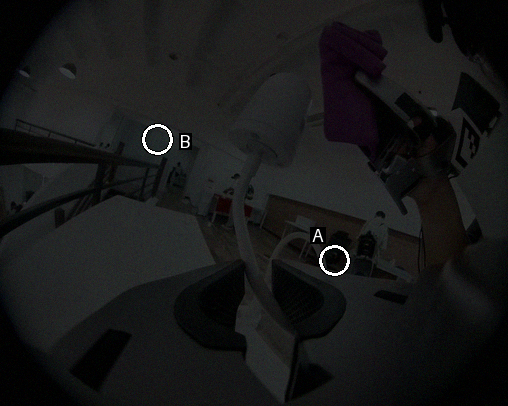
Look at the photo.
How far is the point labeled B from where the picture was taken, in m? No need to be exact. 3.9 m
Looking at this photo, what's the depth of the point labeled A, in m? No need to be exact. 2.6 m
